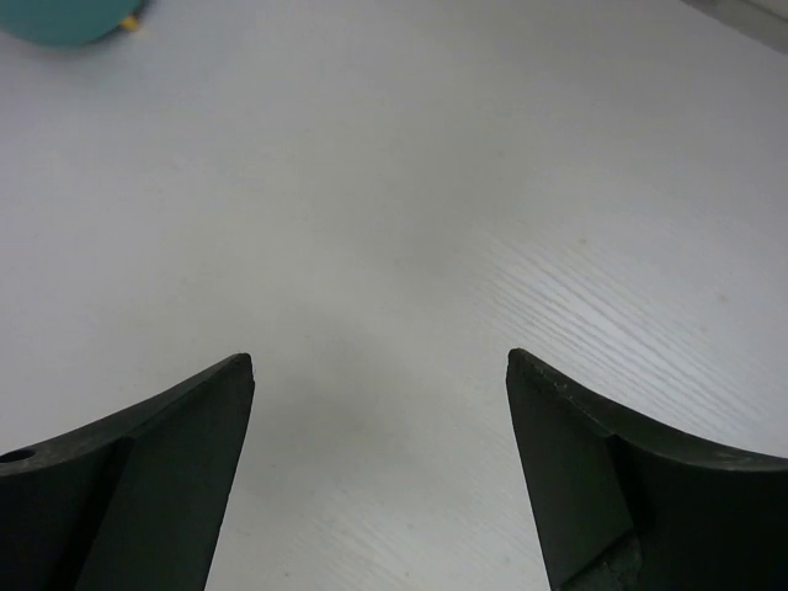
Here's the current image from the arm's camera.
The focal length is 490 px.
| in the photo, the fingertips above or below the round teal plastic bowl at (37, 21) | below |
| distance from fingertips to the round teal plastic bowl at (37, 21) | 0.350 metres |
